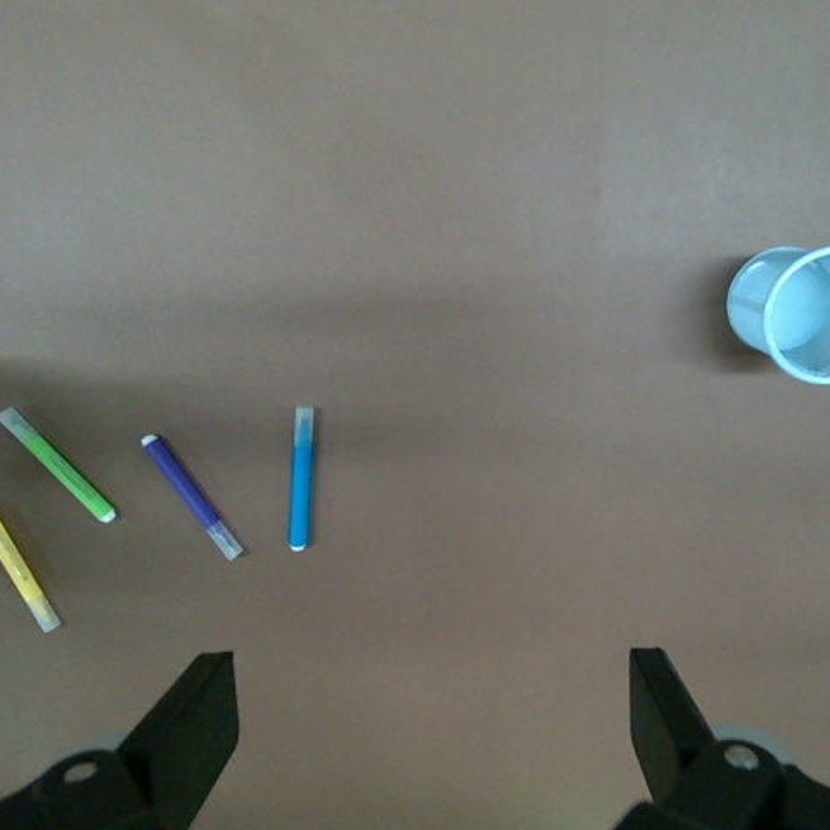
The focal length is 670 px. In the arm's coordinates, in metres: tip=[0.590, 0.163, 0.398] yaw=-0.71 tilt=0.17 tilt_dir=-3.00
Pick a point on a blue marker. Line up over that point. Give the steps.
Blue marker: pixel (303, 424)
Going straight down, the gripper lands at: (512, 374)
Gap right in the picture ≈ -0.178 m
Gap up in the picture ≈ -0.044 m
Picture right, in the arm's axes = (cos(yaw), sin(yaw)) = (cos(-0.71), sin(-0.71)) = (0.758, -0.652)
Picture up, in the arm's axes = (-sin(yaw), cos(yaw)) = (0.652, 0.758)
Move = gap right × picture right + gap up × picture up = -0.178 × (0.758, -0.652) + (-0.044) × (0.652, 0.758) = (-0.164, 0.083) m
Goal = tip + move = (0.590, 0.163) + (-0.164, 0.083) = (0.426, 0.246) m
Distance to move = √((-0.164)² + 0.083²) = 0.184 m
Lined up before the move (within 0.02 m)? 0.184 ≥ 0.02, so no
